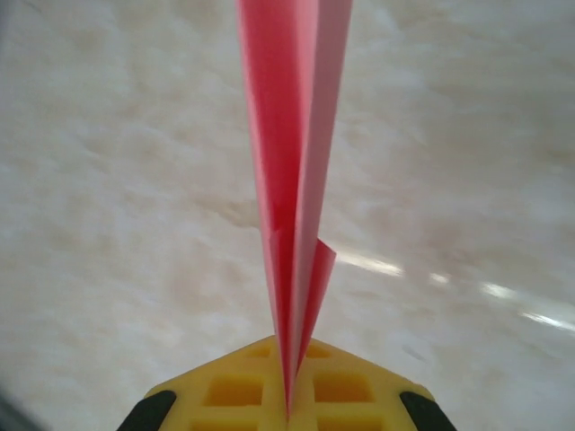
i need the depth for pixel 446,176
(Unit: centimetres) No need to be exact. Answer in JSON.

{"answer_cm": 24}

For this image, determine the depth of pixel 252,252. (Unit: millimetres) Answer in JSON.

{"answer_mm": 288}

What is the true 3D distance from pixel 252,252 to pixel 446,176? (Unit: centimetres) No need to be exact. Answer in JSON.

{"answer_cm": 16}

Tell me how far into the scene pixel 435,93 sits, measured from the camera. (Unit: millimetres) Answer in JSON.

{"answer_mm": 245}

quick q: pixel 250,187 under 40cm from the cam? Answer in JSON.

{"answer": true}

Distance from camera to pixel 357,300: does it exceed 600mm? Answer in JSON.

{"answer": false}

